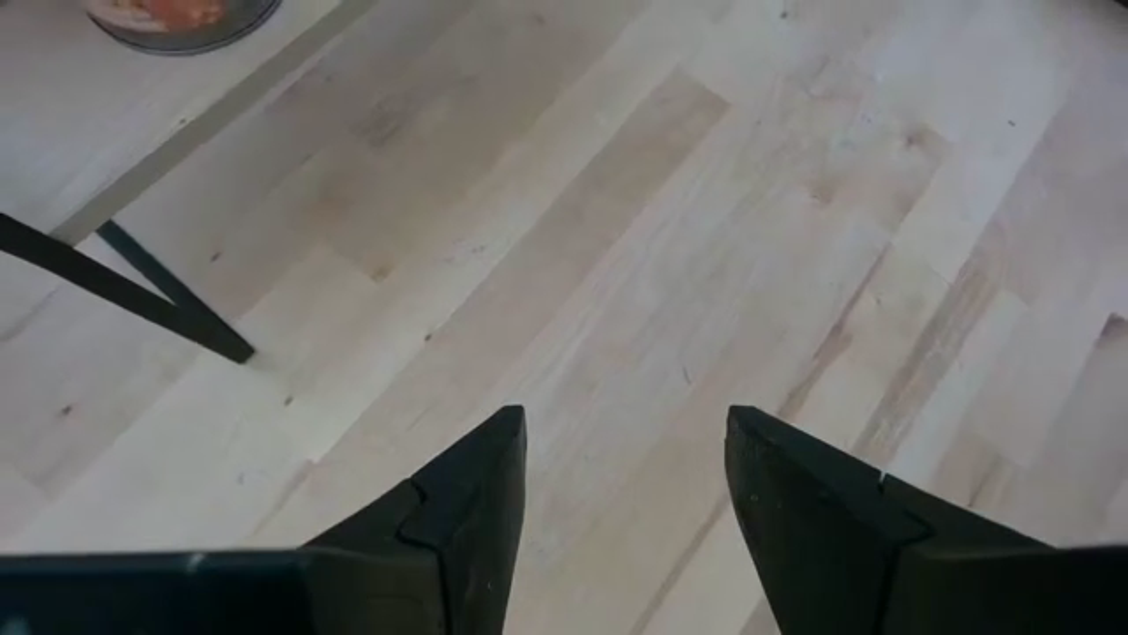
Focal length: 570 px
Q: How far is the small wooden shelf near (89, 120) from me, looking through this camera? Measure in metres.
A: 0.200 metres
